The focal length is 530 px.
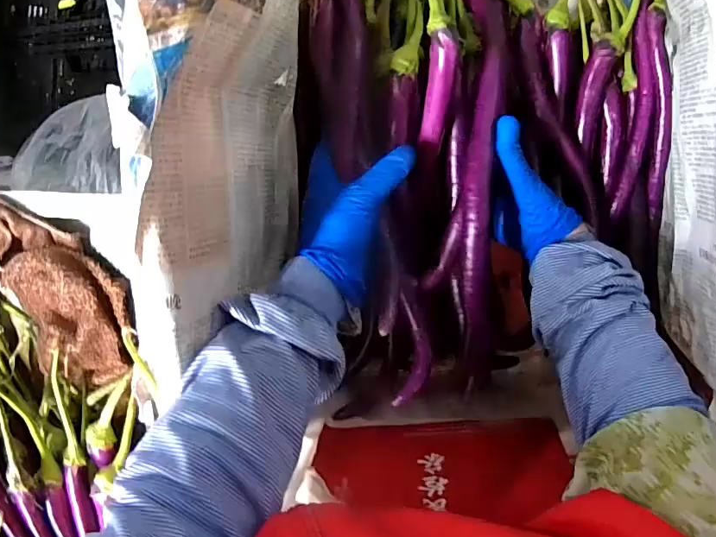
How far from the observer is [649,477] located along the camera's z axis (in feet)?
0.830

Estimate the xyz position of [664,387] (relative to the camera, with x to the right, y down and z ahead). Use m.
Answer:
(0.221, 0.086, 0.330)

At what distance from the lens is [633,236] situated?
47.4 cm

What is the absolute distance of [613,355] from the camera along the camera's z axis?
355mm

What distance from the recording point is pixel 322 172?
0.433 meters

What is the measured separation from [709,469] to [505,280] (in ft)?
1.179

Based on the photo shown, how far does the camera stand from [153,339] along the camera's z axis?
328mm

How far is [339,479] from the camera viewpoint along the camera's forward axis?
423 mm

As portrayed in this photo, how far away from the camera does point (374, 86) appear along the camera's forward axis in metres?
0.458

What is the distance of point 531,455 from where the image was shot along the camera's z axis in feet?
1.438

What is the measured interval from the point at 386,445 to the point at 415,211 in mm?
214

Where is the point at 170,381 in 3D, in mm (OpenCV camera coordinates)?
(-120, 72, 320)

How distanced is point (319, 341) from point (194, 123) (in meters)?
0.160

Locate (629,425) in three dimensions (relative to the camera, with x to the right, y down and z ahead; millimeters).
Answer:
(173, 101, 297)

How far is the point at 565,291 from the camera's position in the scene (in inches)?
15.69
